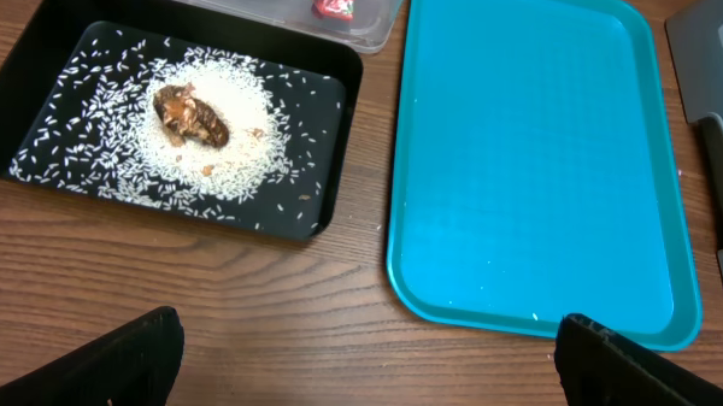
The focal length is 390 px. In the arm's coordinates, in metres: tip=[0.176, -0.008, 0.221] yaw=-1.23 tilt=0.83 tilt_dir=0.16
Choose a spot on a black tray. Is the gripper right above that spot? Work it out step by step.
Black tray: pixel (84, 4)
Where the gripper would land: (311, 333)
Error right in the image ≈ -0.217 m
Error up in the image ≈ 0.270 m
Image right, in the arm's axes = (cos(yaw), sin(yaw)) = (cos(-1.23), sin(-1.23)) = (0.334, -0.942)
Image up, in the arm's axes = (-sin(yaw), cos(yaw)) = (0.942, 0.334)
Move = error right × image right + error up × image up = -0.217 × (0.334, -0.942) + 0.270 × (0.942, 0.334) = (0.182, 0.295) m
Goal = tip + move = (0.176, -0.008) + (0.182, 0.295) = (0.358, 0.287) m
Distance to move = √(0.182² + 0.295²) = 0.347 m
Lined up (within 0.02 m)? 0.347 ≥ 0.02, so no
